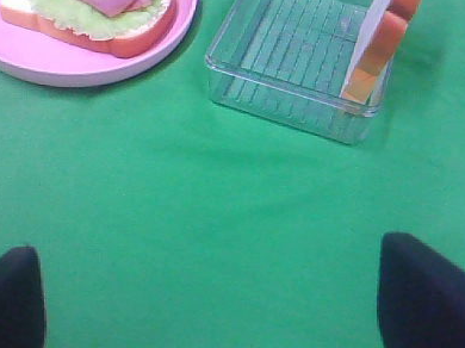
Query: How far is the plate at pixel x=29, y=55 from the end effector fingertips, in metres?
Result: 0.405 m.
